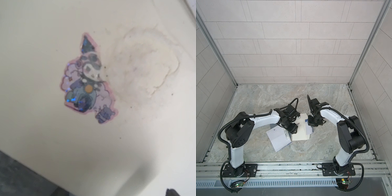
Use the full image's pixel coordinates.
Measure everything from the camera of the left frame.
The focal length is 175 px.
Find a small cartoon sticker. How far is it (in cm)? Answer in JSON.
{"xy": [87, 81], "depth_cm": 8.7}
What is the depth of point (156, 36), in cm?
9.1
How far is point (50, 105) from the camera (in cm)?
8.5
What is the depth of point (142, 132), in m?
0.102
